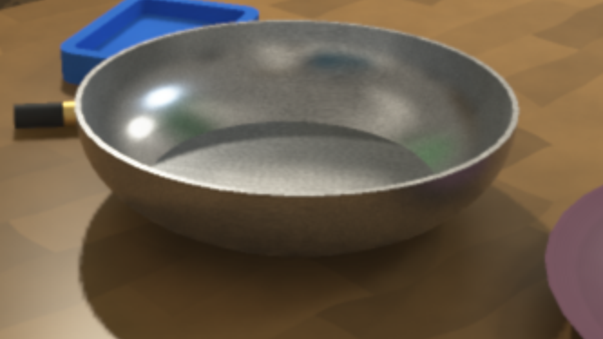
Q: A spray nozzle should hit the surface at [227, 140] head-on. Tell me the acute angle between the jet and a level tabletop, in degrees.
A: approx. 90°
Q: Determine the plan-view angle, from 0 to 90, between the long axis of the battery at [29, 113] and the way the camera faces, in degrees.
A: approx. 81°
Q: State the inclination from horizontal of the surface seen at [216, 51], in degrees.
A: approx. 77°
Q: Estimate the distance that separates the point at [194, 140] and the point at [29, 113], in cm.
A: approx. 9.9cm
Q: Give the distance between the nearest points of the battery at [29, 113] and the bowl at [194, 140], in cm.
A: approx. 3.6cm
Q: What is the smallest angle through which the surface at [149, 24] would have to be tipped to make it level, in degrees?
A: approx. 0°
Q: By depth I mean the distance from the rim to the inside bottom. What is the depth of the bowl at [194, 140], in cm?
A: approx. 4.8cm
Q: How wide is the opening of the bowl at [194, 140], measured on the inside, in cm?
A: approx. 21.1cm
